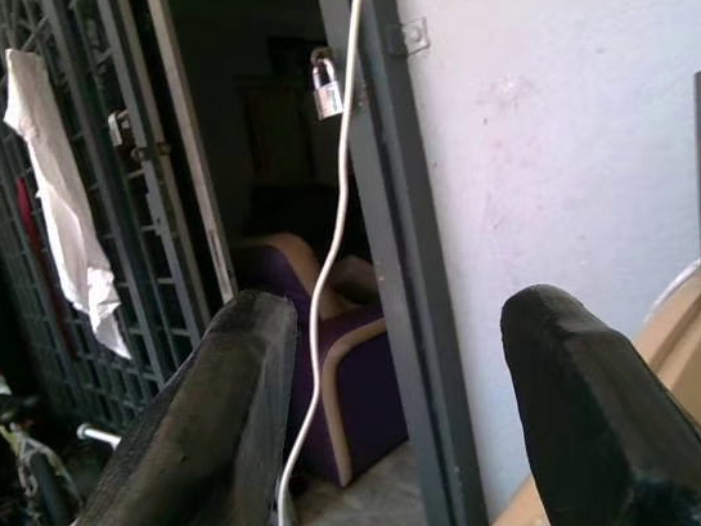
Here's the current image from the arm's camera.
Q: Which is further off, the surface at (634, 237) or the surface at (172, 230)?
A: The surface at (172, 230).
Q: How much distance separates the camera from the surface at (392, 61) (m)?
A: About 0.639 m.
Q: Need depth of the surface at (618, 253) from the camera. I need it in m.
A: About 0.546 m.
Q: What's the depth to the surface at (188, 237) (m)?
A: About 1.370 m.
